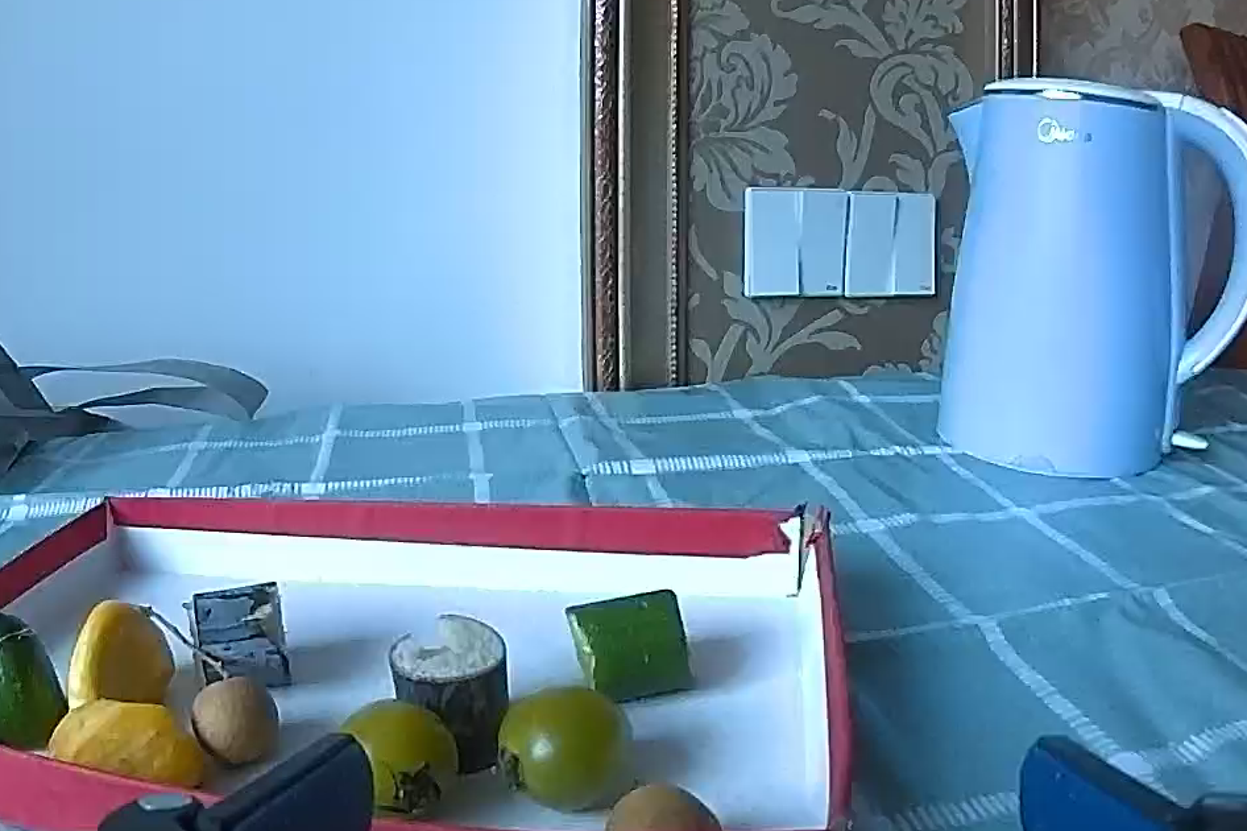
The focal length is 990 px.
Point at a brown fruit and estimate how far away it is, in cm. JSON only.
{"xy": [662, 813], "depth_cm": 22.3}
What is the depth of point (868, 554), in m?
0.438
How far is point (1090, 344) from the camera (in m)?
0.534
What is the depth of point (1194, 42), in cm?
87.3
